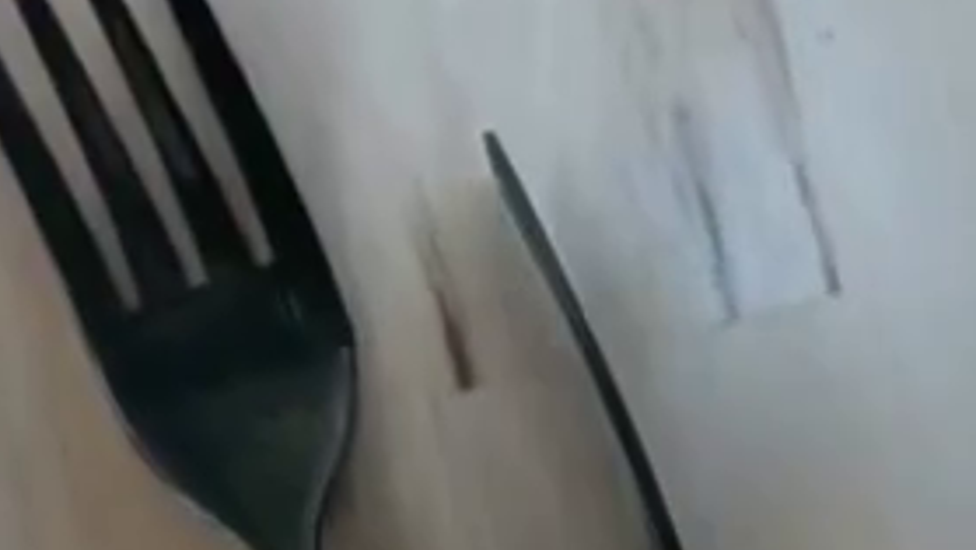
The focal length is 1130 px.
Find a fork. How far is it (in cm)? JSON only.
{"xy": [225, 348], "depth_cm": 10.3}
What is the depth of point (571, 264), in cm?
10.6
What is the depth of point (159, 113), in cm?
10.2
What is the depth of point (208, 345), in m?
0.103
